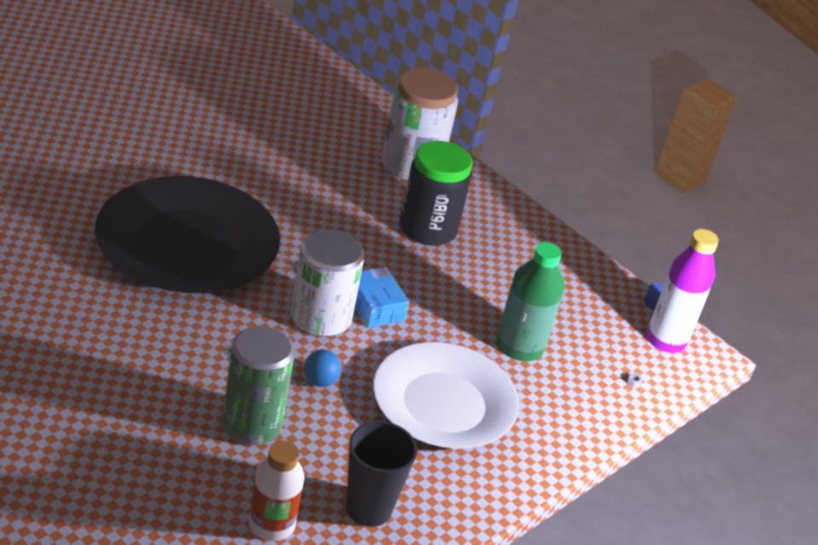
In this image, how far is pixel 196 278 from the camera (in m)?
1.773

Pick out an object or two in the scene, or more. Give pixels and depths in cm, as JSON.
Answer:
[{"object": "can", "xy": [257, 385], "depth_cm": 152.9}, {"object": "ball", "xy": [322, 368], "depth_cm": 164.9}]

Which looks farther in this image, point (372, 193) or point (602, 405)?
point (372, 193)

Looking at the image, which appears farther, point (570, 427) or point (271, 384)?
point (570, 427)

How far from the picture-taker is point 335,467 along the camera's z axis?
5.211ft

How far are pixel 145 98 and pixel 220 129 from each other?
11.9 centimetres

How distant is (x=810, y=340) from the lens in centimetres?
334.4

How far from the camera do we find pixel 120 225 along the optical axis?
1816 mm

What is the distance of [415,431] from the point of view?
1.630 m

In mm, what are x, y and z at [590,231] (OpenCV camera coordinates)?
(433, -99, 3515)

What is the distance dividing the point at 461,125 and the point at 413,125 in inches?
44.81

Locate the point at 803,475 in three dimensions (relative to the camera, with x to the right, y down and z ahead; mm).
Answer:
(805, 415, 3007)

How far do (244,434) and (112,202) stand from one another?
41.3 cm

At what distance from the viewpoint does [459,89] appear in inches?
119.48

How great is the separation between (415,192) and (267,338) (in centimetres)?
39.1

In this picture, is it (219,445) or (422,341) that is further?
(422,341)

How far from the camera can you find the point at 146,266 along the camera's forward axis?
1.773 metres

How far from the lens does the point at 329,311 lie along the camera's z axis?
1.711m
